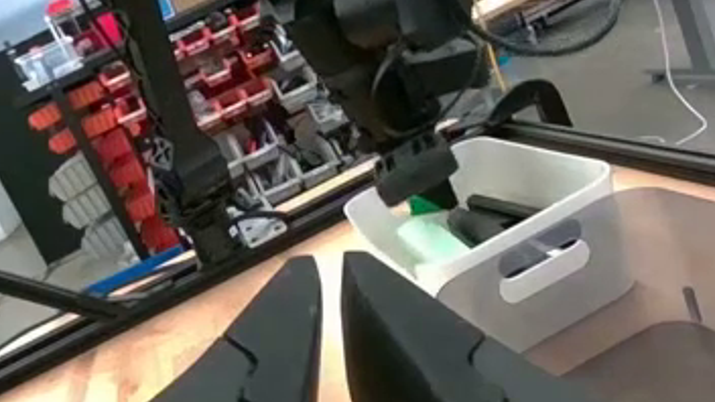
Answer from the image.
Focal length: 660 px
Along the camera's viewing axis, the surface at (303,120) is 96.6 inches out.
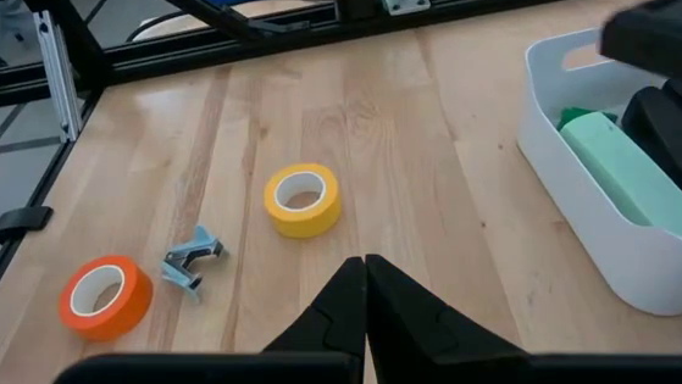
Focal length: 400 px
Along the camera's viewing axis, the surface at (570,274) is 10.5 inches out.
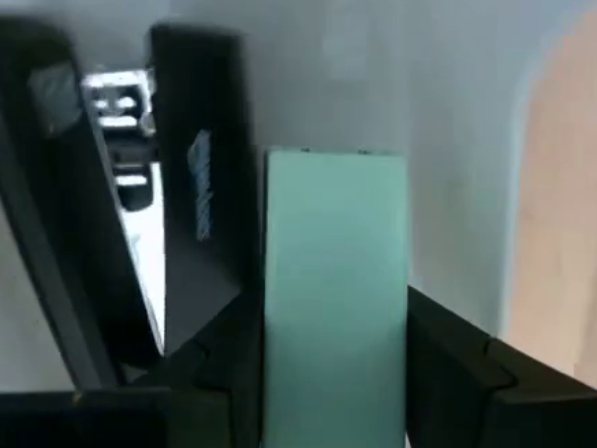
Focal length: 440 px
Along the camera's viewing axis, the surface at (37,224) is 4.0 inches out.
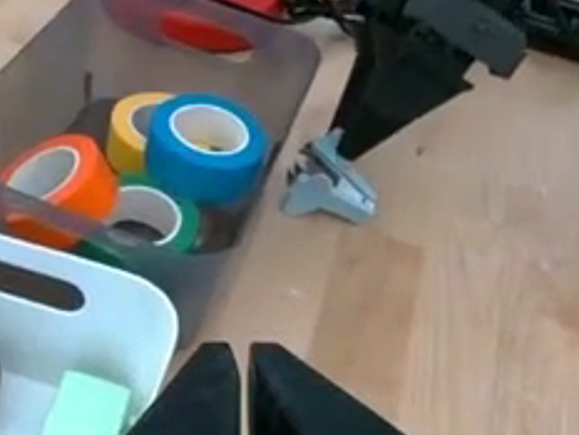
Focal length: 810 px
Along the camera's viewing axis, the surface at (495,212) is 20.6 inches out.
